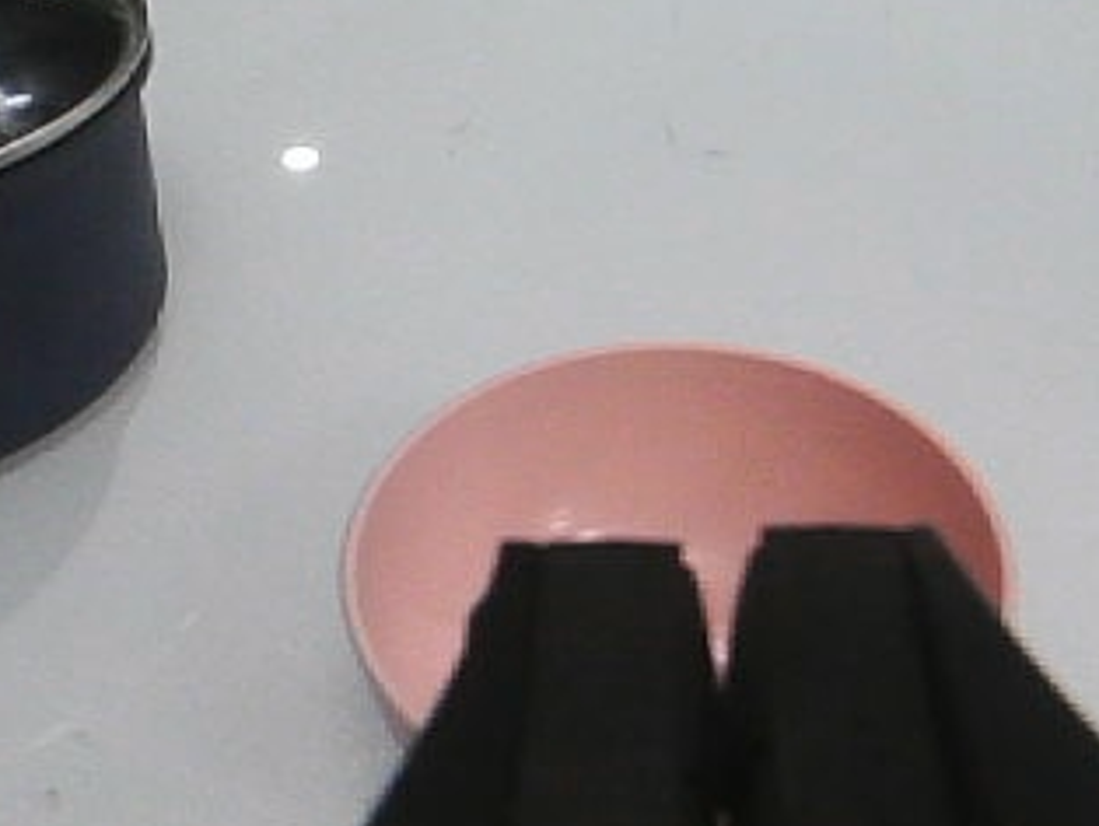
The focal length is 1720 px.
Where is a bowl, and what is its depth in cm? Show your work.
Position in the image: (673, 484)
Opposite edges: (344, 575), (946, 444)
Apparent size = sqrt((946 - 344)^2 + (575 - 444)^2) = 616 px
Physical size ≈ 13.6 cm
Distance from the camera = focal length * physical size / apparent size = 1720 * 13.6 / 616 = 38.0 cm
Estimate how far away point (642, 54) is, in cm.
65.9
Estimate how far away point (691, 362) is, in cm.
40.7
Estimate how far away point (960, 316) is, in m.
0.518
